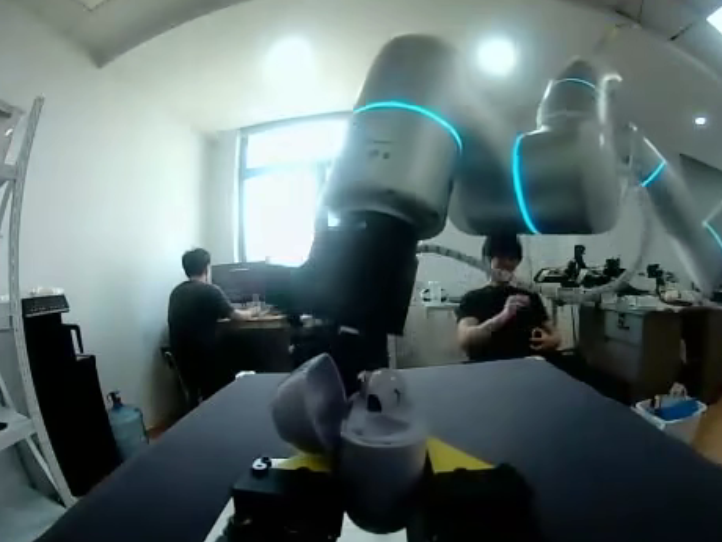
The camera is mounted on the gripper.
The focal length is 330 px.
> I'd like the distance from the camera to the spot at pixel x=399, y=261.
approximately 8.7 in
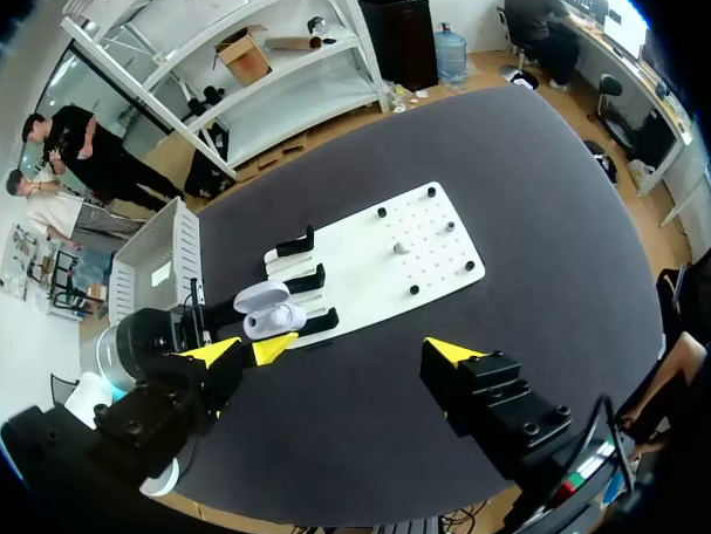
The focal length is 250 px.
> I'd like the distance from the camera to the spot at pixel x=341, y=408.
approximately 11.7 in
